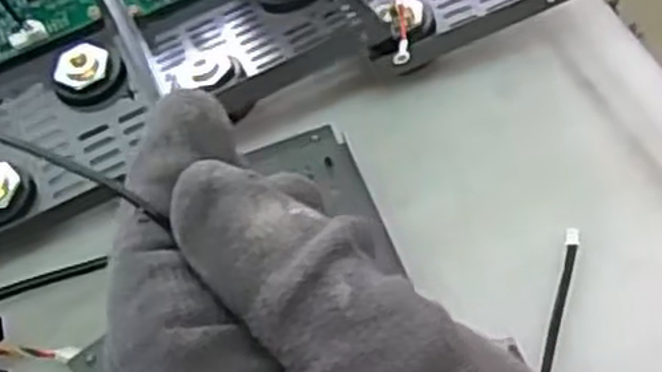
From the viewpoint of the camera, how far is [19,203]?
460 millimetres

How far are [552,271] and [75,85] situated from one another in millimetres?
268

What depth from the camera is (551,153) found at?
476 mm

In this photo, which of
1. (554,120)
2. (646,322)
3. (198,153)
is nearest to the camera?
(198,153)

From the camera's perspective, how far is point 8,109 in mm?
506

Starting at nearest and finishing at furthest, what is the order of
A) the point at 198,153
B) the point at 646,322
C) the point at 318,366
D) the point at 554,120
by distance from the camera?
the point at 318,366, the point at 198,153, the point at 646,322, the point at 554,120

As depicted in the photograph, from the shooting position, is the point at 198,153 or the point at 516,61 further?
the point at 516,61

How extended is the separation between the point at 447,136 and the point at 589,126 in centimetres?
7.7

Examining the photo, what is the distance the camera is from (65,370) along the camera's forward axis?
0.425 m

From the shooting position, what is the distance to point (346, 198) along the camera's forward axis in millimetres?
441

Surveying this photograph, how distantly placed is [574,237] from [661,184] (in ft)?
0.189

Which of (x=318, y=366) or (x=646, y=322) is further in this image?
(x=646, y=322)

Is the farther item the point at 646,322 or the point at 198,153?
the point at 646,322

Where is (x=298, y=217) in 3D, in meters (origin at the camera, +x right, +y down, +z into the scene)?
(-0.006, 0.006, 0.167)

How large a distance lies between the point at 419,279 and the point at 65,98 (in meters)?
0.212

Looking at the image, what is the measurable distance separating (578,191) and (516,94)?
0.071 metres

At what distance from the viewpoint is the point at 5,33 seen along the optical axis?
0.510 metres

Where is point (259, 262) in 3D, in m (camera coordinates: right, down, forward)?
(-0.012, 0.014, 0.162)

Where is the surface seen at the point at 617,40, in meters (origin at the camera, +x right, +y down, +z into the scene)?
(0.164, -0.083, 0.513)

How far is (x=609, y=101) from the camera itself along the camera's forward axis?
490 millimetres

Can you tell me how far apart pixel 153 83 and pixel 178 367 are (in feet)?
1.197

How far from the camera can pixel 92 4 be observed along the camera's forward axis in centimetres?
51.9

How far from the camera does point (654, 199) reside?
453 millimetres
